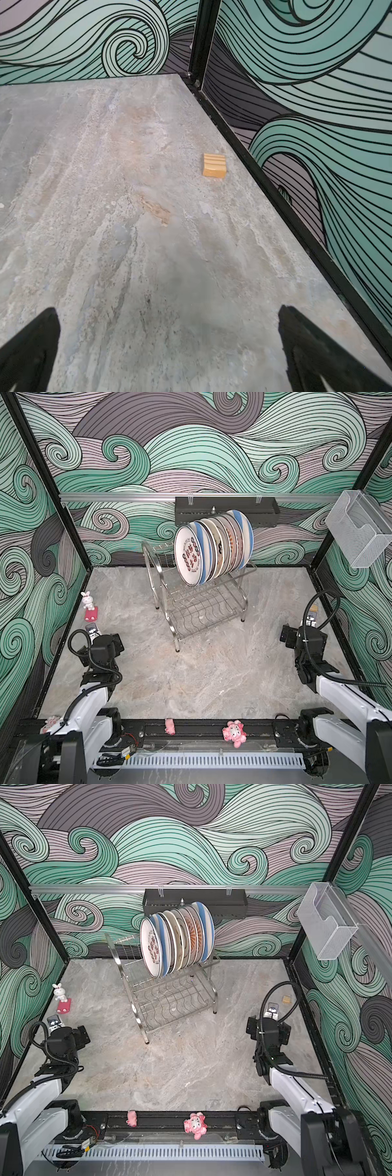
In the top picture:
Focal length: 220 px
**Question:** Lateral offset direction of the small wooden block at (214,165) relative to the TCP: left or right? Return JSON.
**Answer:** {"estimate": "right"}

